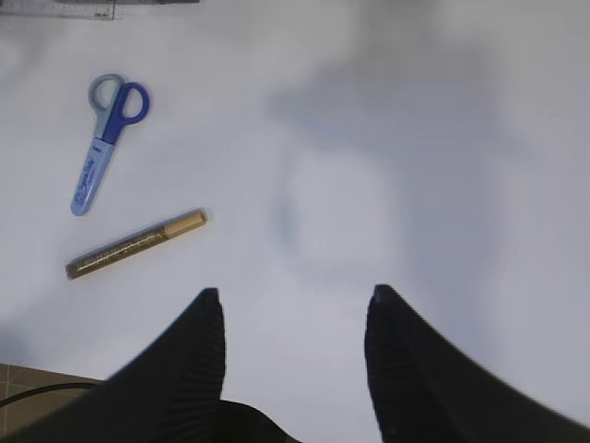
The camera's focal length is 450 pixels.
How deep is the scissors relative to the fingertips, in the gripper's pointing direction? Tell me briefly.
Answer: Along the gripper's pointing direction, the scissors lies ahead of the fingertips by 286 millimetres.
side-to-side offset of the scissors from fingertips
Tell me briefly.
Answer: The arm's lateral step to align the jaws with the scissors is 147 millimetres left.
